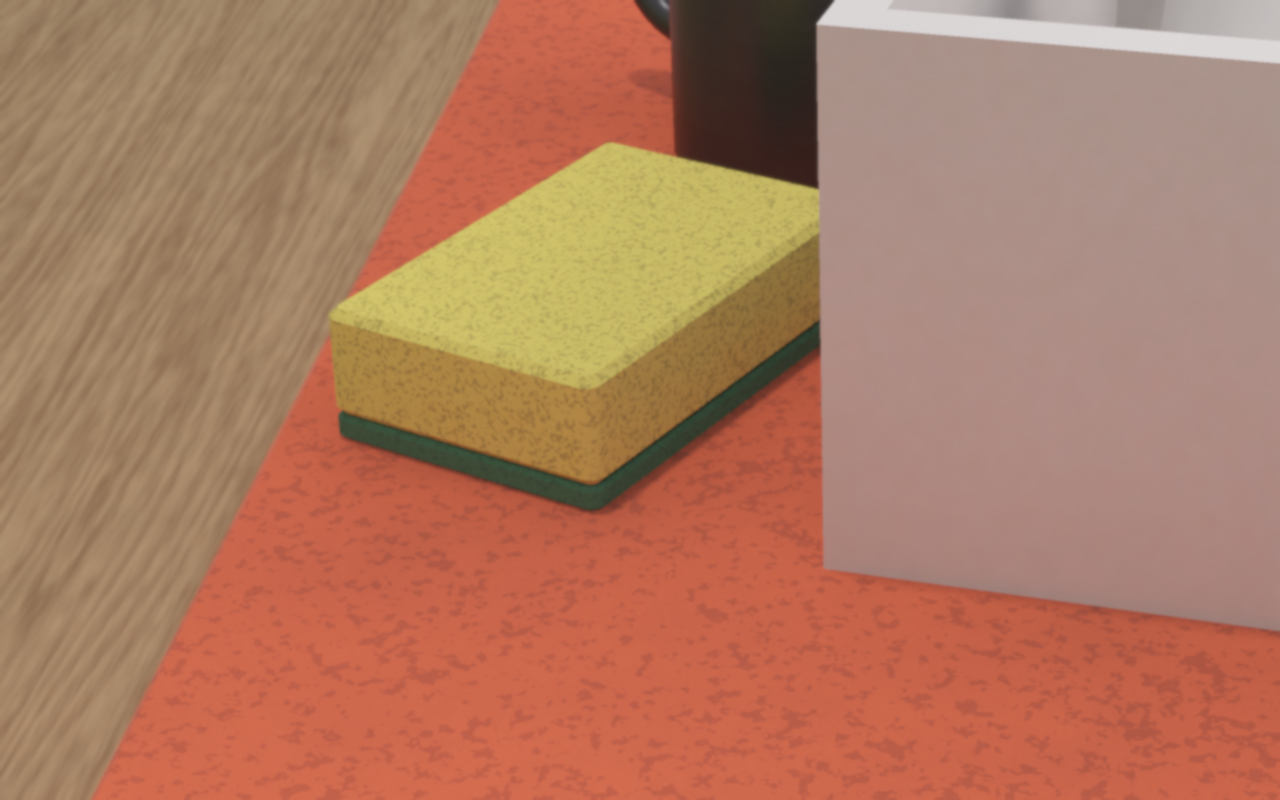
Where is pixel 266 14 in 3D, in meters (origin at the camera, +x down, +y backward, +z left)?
(-0.359, -2.988, 0.347)

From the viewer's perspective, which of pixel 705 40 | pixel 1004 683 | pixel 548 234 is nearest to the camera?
pixel 1004 683

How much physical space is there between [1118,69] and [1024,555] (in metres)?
0.108

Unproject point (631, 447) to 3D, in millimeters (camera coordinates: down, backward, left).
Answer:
(10, -695, 2)

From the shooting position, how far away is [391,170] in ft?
8.687

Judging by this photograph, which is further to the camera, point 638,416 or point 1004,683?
point 638,416

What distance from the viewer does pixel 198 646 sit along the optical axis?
25.53 inches

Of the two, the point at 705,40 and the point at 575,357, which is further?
the point at 705,40

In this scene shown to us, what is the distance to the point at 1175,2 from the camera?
66.4 cm

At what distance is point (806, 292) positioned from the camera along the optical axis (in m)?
0.745

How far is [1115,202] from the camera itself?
608mm

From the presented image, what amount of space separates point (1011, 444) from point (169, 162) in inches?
82.85

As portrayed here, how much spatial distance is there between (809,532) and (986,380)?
0.065 m

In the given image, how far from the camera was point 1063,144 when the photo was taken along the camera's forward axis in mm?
606

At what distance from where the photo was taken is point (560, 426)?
0.685m

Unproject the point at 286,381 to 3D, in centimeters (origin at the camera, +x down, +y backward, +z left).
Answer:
(-1.3, -231.1, 25.4)

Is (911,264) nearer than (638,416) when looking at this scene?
Yes

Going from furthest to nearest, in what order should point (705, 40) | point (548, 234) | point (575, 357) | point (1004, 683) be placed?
point (705, 40) > point (548, 234) > point (575, 357) > point (1004, 683)

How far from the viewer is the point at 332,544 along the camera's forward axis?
2.242ft

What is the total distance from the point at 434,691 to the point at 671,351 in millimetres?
108

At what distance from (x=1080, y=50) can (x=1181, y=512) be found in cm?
9.8

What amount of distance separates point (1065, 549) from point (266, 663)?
162 mm

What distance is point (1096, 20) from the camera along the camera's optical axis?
32.68 inches
